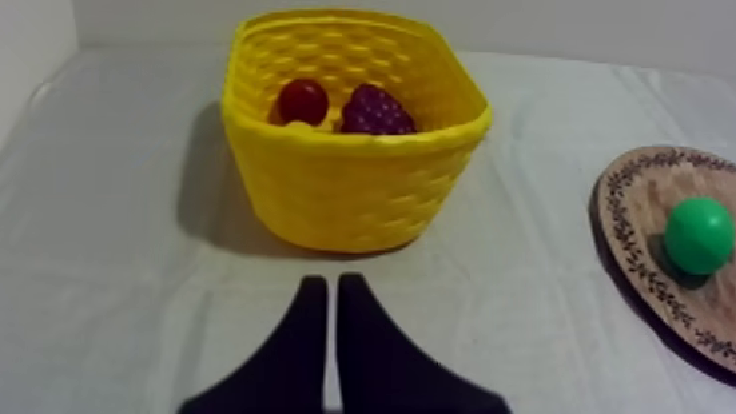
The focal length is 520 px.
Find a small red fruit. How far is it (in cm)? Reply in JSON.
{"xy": [303, 100], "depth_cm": 47.9}
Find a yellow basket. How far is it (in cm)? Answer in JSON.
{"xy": [353, 184], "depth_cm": 32.3}
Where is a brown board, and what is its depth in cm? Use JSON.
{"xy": [644, 190], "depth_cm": 42.1}
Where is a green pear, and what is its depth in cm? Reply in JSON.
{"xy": [699, 235], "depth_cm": 32.4}
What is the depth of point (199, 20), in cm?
66.9
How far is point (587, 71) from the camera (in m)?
0.638
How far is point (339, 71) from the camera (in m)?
0.504
